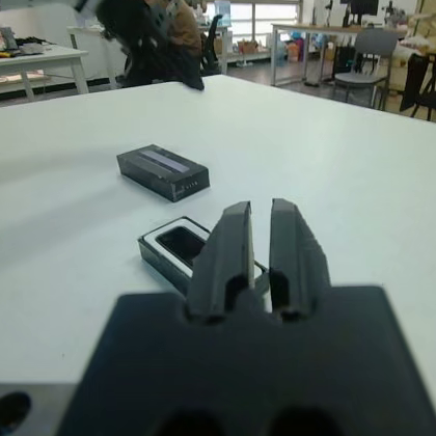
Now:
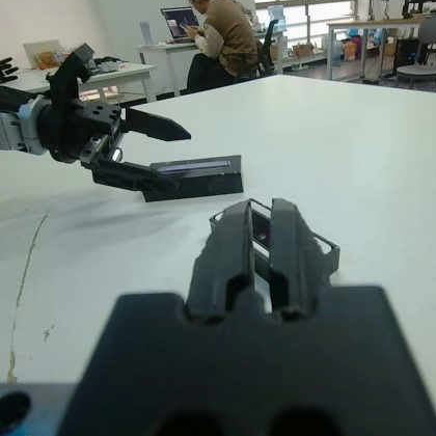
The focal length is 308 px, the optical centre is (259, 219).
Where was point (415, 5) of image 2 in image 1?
[355, 17]
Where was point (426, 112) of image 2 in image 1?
[360, 127]
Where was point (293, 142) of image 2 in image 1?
[236, 152]
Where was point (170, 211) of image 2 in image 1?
[104, 227]
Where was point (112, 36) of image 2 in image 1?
[39, 13]
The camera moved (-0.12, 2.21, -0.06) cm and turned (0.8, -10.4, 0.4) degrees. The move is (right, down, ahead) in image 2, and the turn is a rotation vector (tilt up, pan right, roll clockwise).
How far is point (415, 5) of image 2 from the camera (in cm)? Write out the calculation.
In image 1: (355, 17)
Lens distortion: small
Without the rotation = (355, 17) rotated by (-0.8, 10.4, -0.4) degrees = (418, 7)
Disparity in x = 418 - 415 = 3 px, too small to triangulate
Depth by eye ≈ 320.4 cm
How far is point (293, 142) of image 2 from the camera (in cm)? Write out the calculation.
In image 1: (236, 152)
Lens distortion: small
Without the rotation = (236, 152) rotated by (-0.8, 10.4, -0.4) degrees = (292, 156)
Disparity in y = 156 - 142 = 14 px
Pixels from centre = 156 - 219 = -63 px
Depth = (focal length · move down - pixels from centre · move ahead) / disparity = (308 · 2.21 - (-63) · (-0.06)) / 14 = (680.68 - 3.78) / 14 = 676.9 / 14 = 48.4 cm
